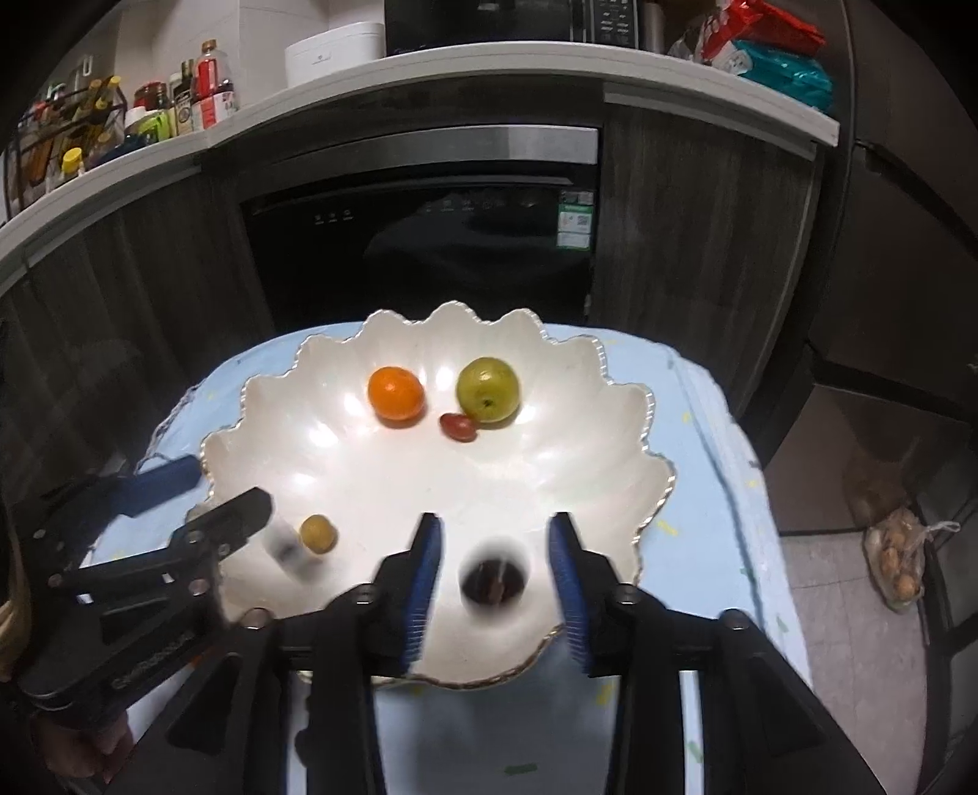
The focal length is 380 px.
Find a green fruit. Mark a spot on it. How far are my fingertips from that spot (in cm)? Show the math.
Where the fingertips would meet: pixel (497, 525), depth ≈ 12.9 cm
Green fruit: pixel (487, 390), depth ≈ 26.3 cm
Ahead = object depth - fingertip depth = 26.3 - 12.9 = 13.4 cm
Right of the fingertips ≈ -0.6 cm
Down from the fingertips ≈ -5.8 cm
Distance = √(ahead² + right² + down²) = √(13.4² + (-0.6)² + (-5.8)²) = 14.6 cm
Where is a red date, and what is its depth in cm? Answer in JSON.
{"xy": [456, 426], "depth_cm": 27.2}
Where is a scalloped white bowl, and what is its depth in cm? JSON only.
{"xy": [307, 440], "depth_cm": 26.8}
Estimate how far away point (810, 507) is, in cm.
57.9
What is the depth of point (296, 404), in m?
0.267
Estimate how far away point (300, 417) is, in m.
0.268
